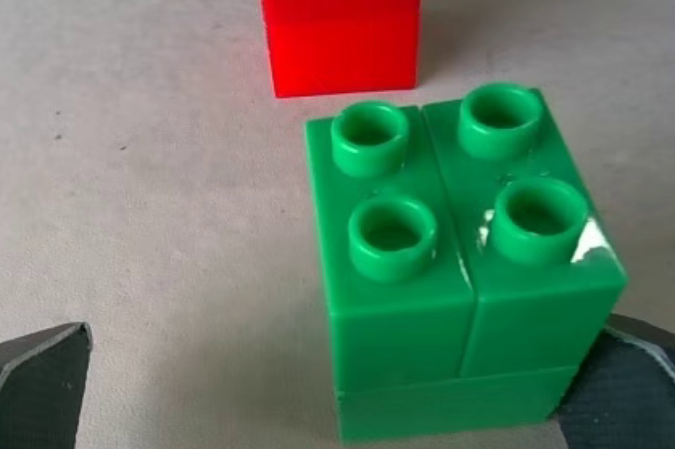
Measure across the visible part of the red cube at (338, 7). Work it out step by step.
Physical size ≈ 3.0 cm
Edges: (261, 7), (419, 7)
Size in pixels = 419 - 261 = 158 px
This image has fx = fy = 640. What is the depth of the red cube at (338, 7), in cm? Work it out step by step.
Depth = focal length × physical size / size in pixels = 640 × 3.0 / 158 = 12.2 cm
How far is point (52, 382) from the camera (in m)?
0.082
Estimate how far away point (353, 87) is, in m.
0.136
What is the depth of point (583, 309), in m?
0.071
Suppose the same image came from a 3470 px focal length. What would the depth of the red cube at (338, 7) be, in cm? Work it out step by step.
Depth = focal length × physical size / size in pixels = 3470 × 3.0 / 158 = 65.9 cm
